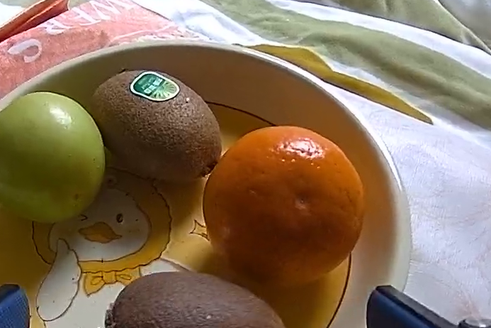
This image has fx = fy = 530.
Would a robot that believes the green apple @ x=42, y=149 is further right than the orange @ x=282, y=204 in this view be mistaken?
[A] yes [B] no
A
From the camera's view, would pushing the green apple @ x=42, y=149 on its right side make it slide toward the orange @ x=282, y=204?
[A] yes [B] no
B
